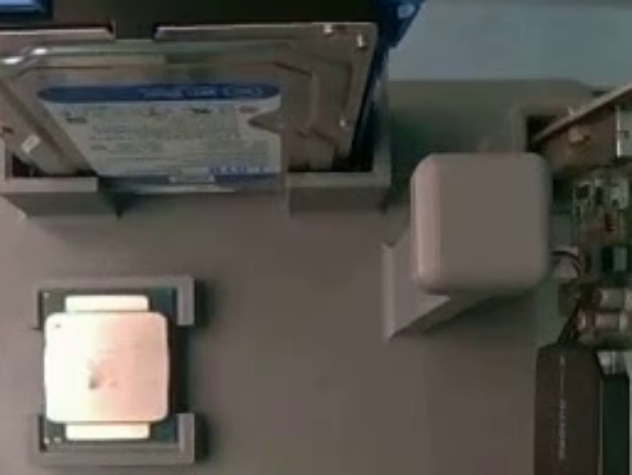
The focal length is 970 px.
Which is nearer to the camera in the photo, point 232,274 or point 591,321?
point 591,321

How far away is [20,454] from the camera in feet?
1.091

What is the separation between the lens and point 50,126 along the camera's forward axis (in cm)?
26.3

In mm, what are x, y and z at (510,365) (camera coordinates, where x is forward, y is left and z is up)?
(341, -68, -45)

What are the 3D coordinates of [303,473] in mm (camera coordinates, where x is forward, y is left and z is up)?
(333, 4, -83)

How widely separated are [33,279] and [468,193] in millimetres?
190

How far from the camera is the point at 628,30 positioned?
1.225 feet

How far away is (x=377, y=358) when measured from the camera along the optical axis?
1.118 feet

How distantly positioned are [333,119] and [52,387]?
13.8 cm

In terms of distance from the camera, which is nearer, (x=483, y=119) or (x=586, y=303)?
(x=586, y=303)

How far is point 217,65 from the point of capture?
0.728 feet

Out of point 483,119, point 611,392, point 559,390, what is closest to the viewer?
point 611,392

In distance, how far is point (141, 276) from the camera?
0.344 m

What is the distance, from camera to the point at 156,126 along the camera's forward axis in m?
0.266

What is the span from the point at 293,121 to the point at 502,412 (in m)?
0.138

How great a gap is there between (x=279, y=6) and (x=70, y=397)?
17.2 cm

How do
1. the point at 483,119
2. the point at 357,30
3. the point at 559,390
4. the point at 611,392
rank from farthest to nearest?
the point at 483,119 → the point at 559,390 → the point at 611,392 → the point at 357,30

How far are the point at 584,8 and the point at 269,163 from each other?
145 mm

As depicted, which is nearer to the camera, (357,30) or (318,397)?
(357,30)

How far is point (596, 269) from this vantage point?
0.286m

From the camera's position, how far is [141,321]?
0.327 metres

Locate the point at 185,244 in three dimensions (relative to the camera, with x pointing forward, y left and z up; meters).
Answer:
(0.346, 0.047, -0.003)
